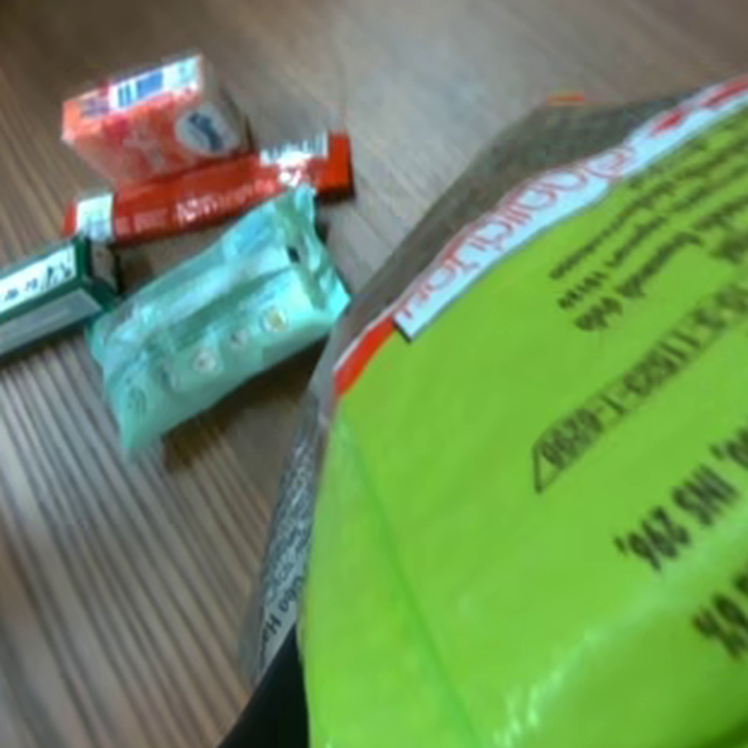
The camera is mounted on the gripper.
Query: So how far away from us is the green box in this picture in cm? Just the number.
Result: 36.7
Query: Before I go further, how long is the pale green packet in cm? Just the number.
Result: 11.3
